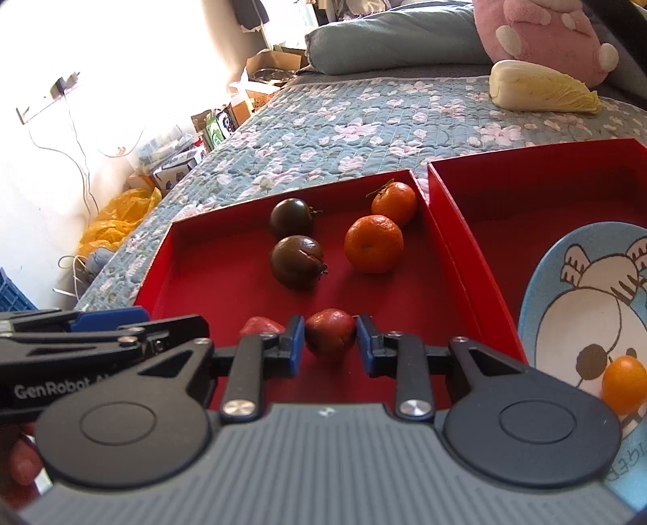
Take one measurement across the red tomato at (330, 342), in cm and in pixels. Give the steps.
Real size ≈ 2.6 cm
Edges: (330, 308), (330, 362)
Size in the image = 362 − 308 = 54 px
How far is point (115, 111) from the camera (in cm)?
98.1
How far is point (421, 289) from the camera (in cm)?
19.5
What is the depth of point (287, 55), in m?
1.788
